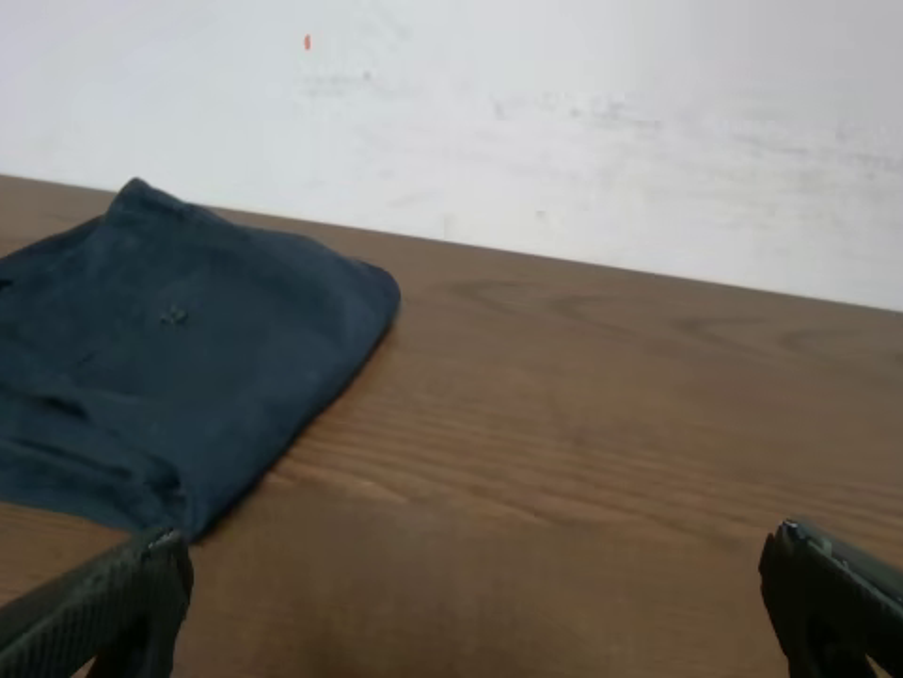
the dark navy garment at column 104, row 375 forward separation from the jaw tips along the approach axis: 21.5 centimetres
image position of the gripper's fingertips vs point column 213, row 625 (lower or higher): Higher
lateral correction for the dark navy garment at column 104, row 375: Left
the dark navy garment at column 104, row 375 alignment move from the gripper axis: Left 20.2 centimetres, down 9.0 centimetres
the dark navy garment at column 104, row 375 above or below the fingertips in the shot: Above
